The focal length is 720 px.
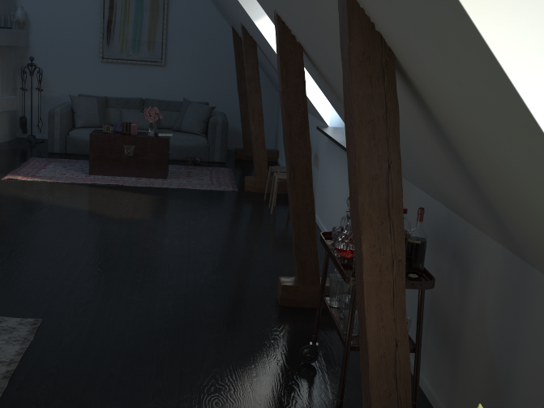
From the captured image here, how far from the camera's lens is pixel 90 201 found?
712 cm

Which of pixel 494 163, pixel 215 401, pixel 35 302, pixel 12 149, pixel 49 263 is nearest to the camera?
pixel 494 163

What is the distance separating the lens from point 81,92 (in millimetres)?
10770

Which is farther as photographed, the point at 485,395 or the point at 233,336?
the point at 233,336

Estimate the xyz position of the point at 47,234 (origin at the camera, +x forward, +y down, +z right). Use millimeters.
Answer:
(5871, 254, -1848)

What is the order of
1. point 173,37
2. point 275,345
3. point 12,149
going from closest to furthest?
point 275,345 → point 12,149 → point 173,37

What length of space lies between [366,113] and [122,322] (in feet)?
8.01

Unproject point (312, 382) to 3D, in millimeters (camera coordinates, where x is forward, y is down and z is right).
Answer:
(3667, 906, 205)

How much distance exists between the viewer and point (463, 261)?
10.7 feet

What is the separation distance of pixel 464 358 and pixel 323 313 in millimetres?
1534

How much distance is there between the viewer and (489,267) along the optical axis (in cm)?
297

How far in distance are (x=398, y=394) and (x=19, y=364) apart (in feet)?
6.58

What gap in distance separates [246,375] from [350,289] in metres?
0.69

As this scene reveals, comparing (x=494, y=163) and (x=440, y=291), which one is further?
(x=440, y=291)

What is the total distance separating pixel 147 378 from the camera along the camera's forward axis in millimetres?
3563

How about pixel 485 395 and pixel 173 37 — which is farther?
pixel 173 37

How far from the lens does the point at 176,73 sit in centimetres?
1084

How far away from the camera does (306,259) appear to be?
4.64 meters

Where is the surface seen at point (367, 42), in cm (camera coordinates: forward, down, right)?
(228, -51, 30)

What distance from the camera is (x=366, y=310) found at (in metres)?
2.49

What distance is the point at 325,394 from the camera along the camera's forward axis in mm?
3551

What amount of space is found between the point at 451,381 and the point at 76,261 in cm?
300

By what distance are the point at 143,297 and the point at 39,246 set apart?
1338 mm
